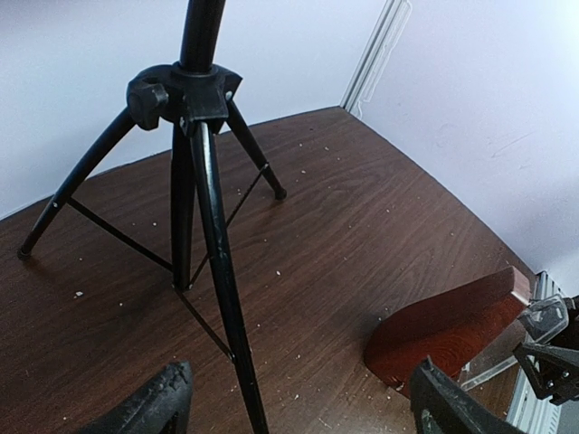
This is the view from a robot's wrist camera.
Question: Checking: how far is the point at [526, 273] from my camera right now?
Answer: Depth: 59.4 centimetres.

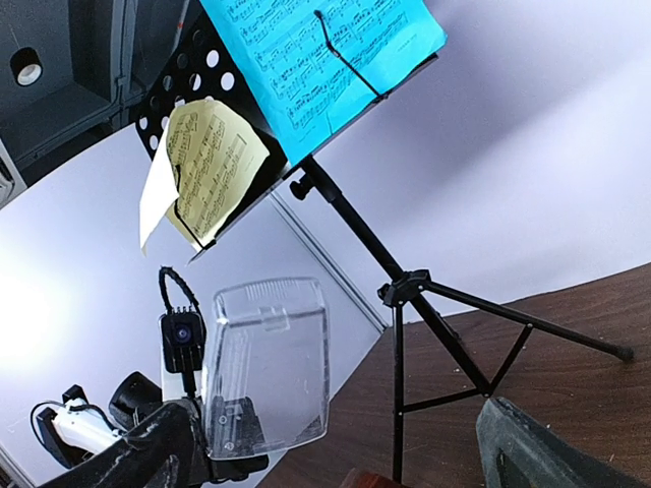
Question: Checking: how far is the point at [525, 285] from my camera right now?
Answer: Depth: 60.5 centimetres.

